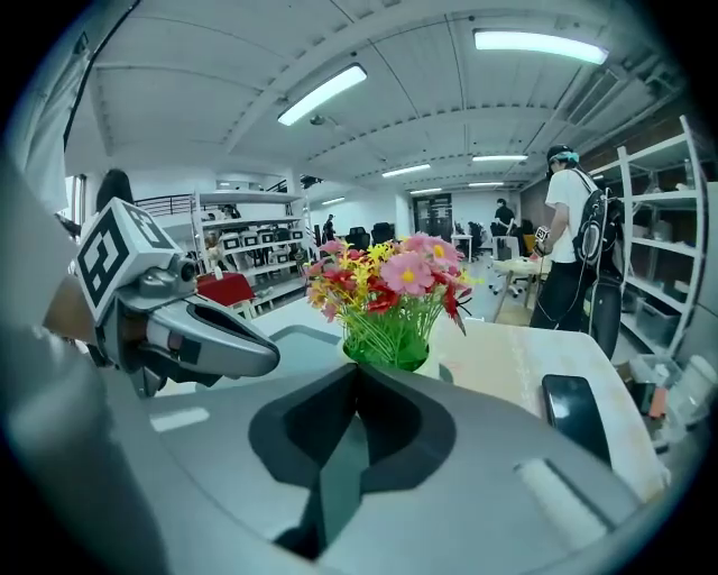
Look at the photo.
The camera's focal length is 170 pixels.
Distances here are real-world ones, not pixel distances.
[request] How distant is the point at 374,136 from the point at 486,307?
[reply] 3472mm
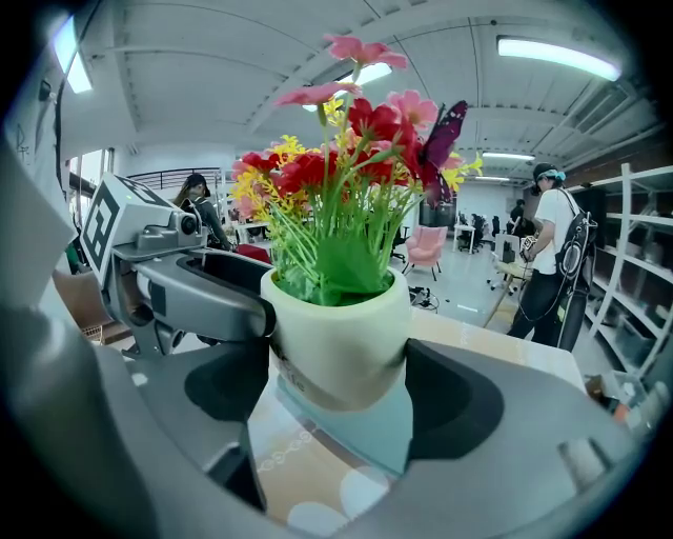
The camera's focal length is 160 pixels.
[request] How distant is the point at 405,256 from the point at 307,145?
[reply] 3516mm
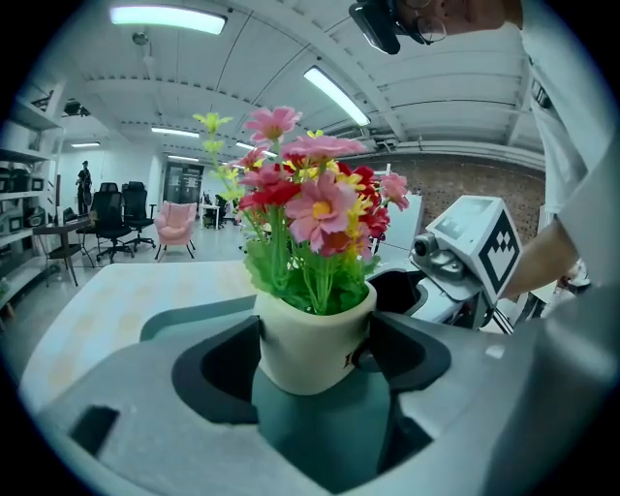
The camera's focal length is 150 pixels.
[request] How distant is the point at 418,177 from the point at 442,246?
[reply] 3170mm
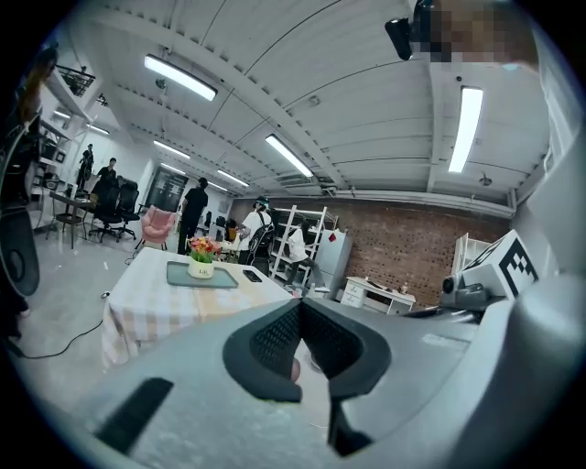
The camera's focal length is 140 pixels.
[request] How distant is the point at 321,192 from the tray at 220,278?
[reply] 3526mm
